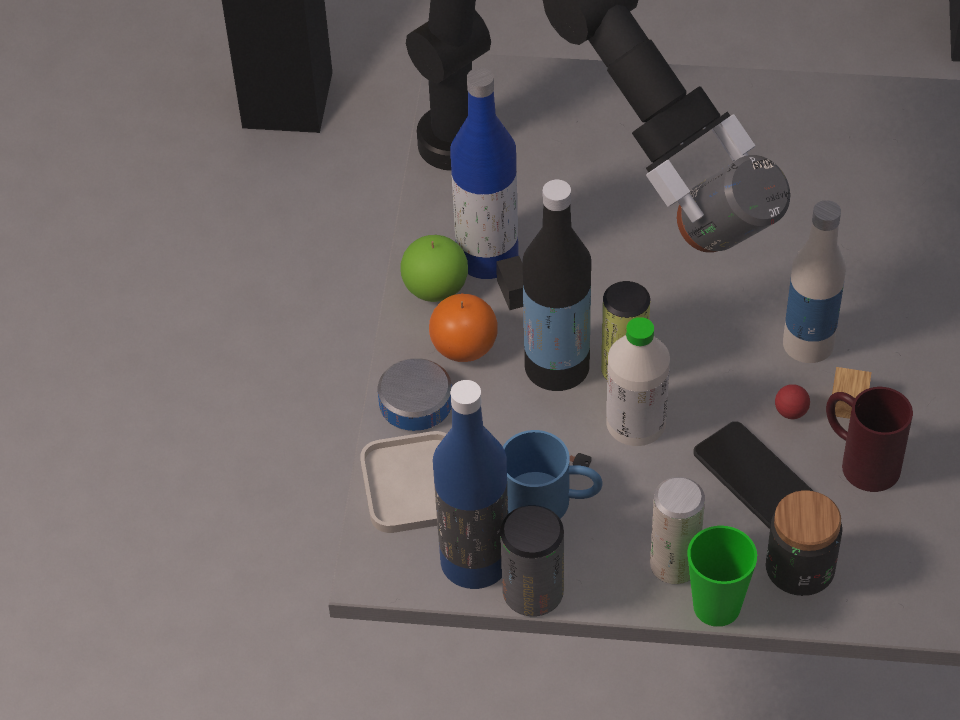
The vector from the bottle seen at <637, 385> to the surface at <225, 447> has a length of 123 centimeters.
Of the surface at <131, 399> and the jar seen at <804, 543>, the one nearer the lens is the jar seen at <804, 543>.
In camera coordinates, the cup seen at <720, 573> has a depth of 235 centimeters.
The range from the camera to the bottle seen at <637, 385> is 241 centimeters.
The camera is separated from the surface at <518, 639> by 325 centimeters.
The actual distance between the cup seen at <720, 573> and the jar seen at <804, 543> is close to 11 centimeters.
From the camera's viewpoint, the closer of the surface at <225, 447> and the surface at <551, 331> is the surface at <551, 331>.
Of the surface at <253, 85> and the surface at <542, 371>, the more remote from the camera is the surface at <253, 85>.
